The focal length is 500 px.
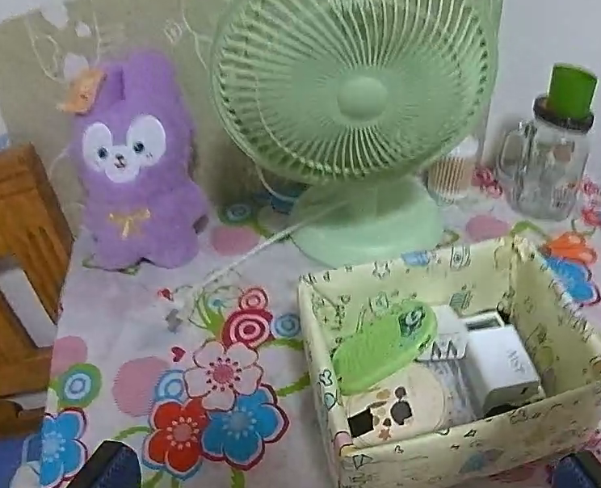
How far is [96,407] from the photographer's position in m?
0.397

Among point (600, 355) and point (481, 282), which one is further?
point (481, 282)

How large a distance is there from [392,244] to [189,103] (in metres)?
0.271

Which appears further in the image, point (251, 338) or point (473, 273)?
point (251, 338)

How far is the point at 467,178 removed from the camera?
0.574 m

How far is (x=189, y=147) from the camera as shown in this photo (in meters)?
0.497

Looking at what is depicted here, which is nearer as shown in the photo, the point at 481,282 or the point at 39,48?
the point at 481,282

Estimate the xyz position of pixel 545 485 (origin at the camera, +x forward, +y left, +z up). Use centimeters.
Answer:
(30.9, -18.5, -18.0)

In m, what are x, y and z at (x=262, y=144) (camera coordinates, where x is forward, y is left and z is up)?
(0.387, 0.031, 0.079)

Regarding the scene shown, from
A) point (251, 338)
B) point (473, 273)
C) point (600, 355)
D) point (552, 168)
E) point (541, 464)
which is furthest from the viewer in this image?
point (552, 168)

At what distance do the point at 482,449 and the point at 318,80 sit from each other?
26.6 cm

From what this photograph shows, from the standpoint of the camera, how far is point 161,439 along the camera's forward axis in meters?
0.371

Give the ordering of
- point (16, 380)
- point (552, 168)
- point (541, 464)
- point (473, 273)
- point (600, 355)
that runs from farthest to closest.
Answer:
1. point (16, 380)
2. point (552, 168)
3. point (473, 273)
4. point (541, 464)
5. point (600, 355)

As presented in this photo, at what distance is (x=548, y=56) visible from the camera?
56.9 centimetres

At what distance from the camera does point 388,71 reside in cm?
32.4

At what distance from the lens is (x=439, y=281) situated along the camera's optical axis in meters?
0.386

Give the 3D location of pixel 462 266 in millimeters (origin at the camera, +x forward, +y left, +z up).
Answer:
(380, -129, -16)

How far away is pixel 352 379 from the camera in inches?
13.49

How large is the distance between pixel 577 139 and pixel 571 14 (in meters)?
0.202

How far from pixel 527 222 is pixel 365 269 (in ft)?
0.952

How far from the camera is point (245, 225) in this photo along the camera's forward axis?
1.893 feet

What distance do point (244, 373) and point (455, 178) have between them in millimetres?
339

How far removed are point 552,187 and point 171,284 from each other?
438mm
